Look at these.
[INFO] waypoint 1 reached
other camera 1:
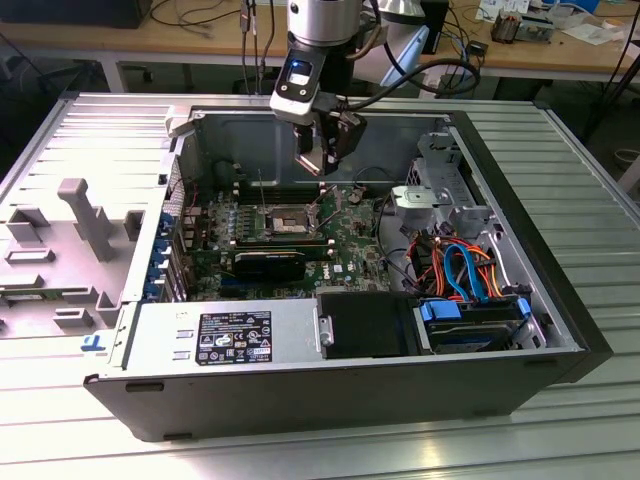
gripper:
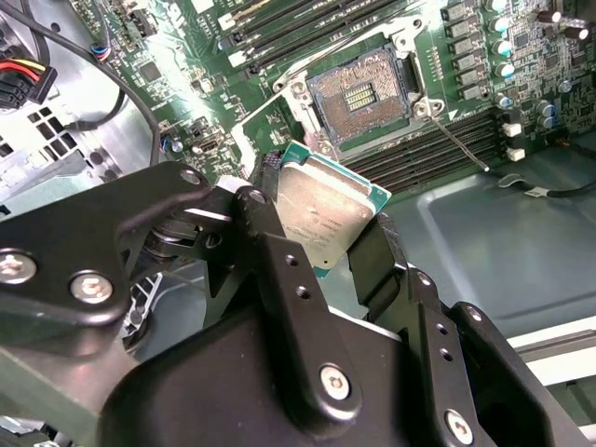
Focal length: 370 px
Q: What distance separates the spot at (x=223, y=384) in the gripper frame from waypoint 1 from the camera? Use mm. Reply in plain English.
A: Around 61 millimeters.
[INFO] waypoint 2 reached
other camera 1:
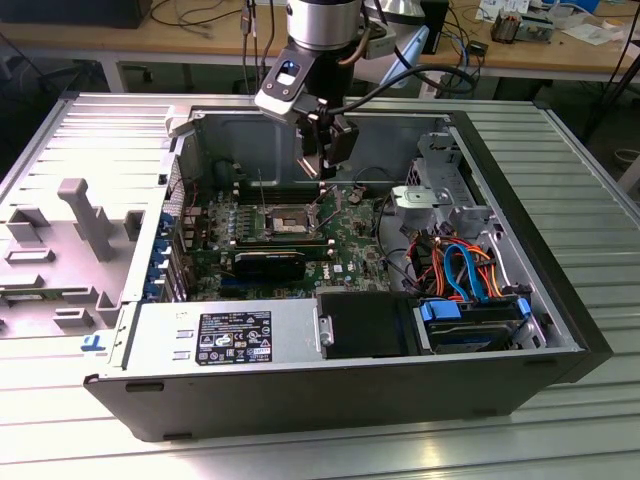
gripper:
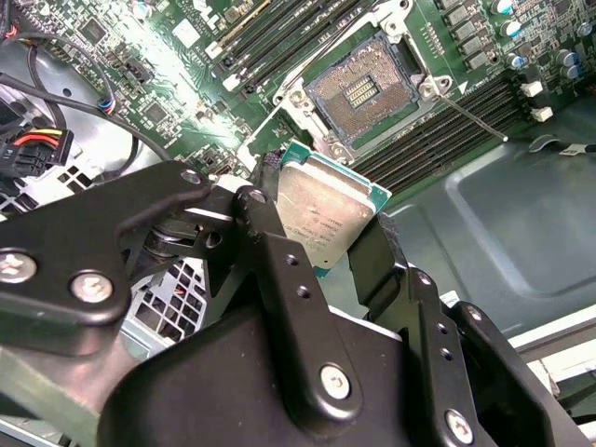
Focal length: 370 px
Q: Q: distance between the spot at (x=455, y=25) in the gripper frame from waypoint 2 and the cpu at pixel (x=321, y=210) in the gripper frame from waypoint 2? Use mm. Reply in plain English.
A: Around 158 millimeters.
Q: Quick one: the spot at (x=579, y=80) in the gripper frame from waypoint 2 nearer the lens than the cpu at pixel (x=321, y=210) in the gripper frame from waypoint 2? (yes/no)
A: no
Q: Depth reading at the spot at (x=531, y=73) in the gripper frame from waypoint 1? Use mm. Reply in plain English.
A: Depth: 241 millimeters.
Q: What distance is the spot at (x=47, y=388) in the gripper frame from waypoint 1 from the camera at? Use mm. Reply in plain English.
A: Depth: 57 millimeters.
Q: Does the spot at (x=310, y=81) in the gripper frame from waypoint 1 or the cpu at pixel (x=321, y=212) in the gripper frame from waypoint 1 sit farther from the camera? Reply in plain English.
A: The spot at (x=310, y=81) in the gripper frame from waypoint 1 is more distant.
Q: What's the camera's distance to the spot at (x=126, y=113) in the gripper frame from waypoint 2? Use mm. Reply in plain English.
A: 254 millimeters.
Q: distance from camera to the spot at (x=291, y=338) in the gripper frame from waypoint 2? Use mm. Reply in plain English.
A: It's roughly 70 millimeters from the lens.
